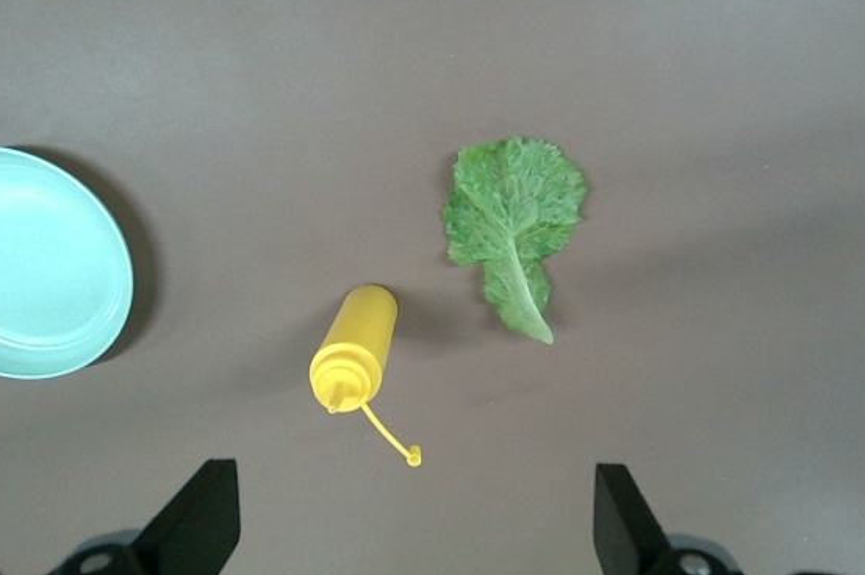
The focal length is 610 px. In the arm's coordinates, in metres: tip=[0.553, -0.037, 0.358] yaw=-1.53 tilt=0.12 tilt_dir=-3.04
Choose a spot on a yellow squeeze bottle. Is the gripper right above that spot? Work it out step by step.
Yellow squeeze bottle: at (354, 346)
Spot straight below the gripper: (441, 226)
Offset right in the image ≈ -0.057 m
Offset up in the image ≈ -0.053 m
Image right, in the arm's axes = (cos(yaw), sin(yaw)) = (cos(-1.53), sin(-1.53)) = (0.041, -0.999)
Image up, in the arm's axes = (-sin(yaw), cos(yaw)) = (0.999, 0.041)
Move = offset right × image right + offset up × image up = -0.057 × (0.041, -0.999) + (-0.053) × (0.999, 0.041) = (-0.055, 0.055) m
Target = tip + move = (0.553, -0.037) + (-0.055, 0.055) = (0.498, 0.018) m
Distance to move = √((-0.055)² + 0.055²) = 0.078 m
Lined up (within 0.02 m)? 0.078 ≥ 0.02, so no
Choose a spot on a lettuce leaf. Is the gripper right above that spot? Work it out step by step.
Lettuce leaf: at (510, 217)
Spot straight below the gripper: (441, 226)
Offset right in the image ≈ 0.056 m
Offset up in the image ≈ 0.011 m
Image right, in the arm's axes = (cos(yaw), sin(yaw)) = (cos(-1.53), sin(-1.53)) = (0.041, -0.999)
Image up, in the arm's axes = (-sin(yaw), cos(yaw)) = (0.999, 0.041)
Move = offset right × image right + offset up × image up = 0.056 × (0.041, -0.999) + 0.011 × (0.999, 0.041) = (0.013, -0.055) m
Target = tip + move = (0.553, -0.037) + (0.013, -0.055) = (0.566, -0.092) m
Distance to move = √(0.013² + (-0.055)²) = 0.057 m
Lined up (within 0.02 m)? 0.057 ≥ 0.02, so no
